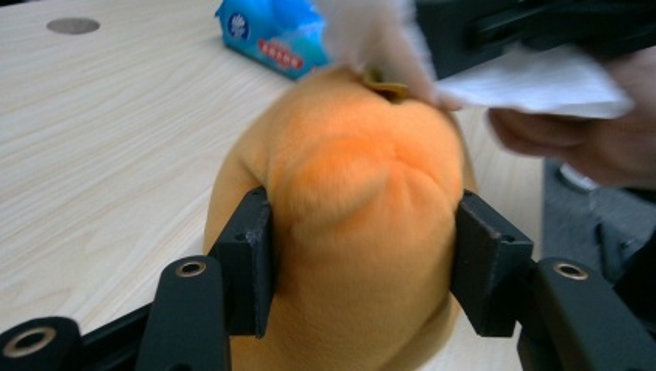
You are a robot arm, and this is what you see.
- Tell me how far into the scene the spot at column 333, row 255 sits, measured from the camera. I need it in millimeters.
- around 77mm
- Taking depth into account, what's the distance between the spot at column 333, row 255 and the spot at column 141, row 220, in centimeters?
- around 17.5cm
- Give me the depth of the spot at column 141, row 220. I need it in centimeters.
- around 20.8cm
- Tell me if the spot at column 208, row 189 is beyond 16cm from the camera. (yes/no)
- yes
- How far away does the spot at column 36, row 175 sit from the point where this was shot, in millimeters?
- around 219mm
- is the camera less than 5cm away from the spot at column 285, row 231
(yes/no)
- no
